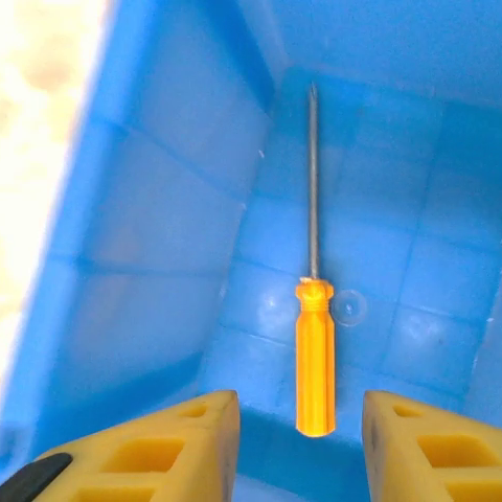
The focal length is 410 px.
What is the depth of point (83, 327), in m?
0.11
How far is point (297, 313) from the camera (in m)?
0.20
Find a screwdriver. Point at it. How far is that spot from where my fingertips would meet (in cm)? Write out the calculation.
Where the fingertips would meet: pixel (300, 410), depth ≈ 9.3 cm
Screwdriver: pixel (315, 328), depth ≈ 18.3 cm
Forward = object depth - fingertip depth = 18.3 - 9.3 = 9.0 cm
Right of the fingertips ≈ 0.7 cm
Down from the fingertips ≈ -0.3 cm
Total distance = √(forward² + right² + down²) = √(9.0² + 0.7² + (-0.3)²) = 9.0 cm
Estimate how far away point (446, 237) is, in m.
0.19
